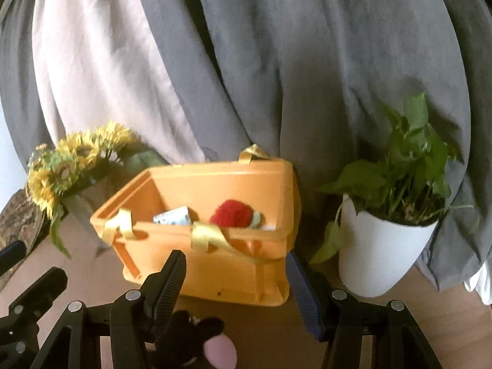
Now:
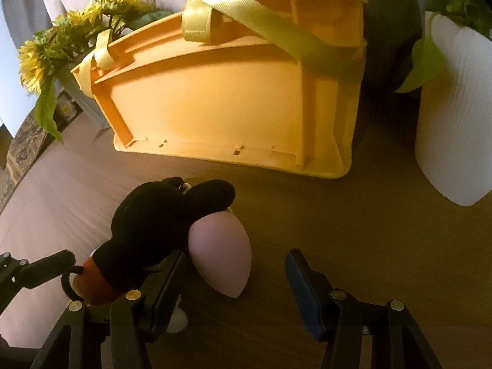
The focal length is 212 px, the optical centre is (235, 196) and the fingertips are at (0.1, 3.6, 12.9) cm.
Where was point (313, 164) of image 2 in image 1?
[265, 298]
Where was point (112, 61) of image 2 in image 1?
[134, 237]
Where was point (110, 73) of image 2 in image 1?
[129, 239]
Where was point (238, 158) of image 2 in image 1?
[220, 297]
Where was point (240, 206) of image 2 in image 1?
[227, 329]
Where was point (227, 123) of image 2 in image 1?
[212, 279]
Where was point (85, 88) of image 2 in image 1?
[106, 240]
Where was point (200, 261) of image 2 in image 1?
[211, 361]
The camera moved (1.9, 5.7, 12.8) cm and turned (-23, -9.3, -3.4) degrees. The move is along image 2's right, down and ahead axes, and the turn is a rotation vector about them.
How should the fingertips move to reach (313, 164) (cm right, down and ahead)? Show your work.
Match in image 1: (265, 298)
Lens distortion: too large to triangulate
Depth ≈ 16.1 cm
Right of the camera ≈ 6.3 cm
Down from the camera ≈ -2.6 cm
From the fingertips = (right, down, depth) − fingertips = (6.3, -2.6, 16.1) − (0.1, 3.6, 12.9) = (6.2, -6.2, 3.2) cm
Between the fingers? no
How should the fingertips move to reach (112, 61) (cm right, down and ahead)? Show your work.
Match in image 1: (134, 237)
Lens distortion: too large to triangulate
Depth ≈ 13.0 cm
Right of the camera ≈ -10.4 cm
Down from the camera ≈ -11.4 cm
From the fingertips = (right, down, depth) − fingertips = (-10.4, -11.4, 13.0) − (0.1, 3.6, 12.9) = (-10.5, -15.0, 0.1) cm
Between the fingers? no
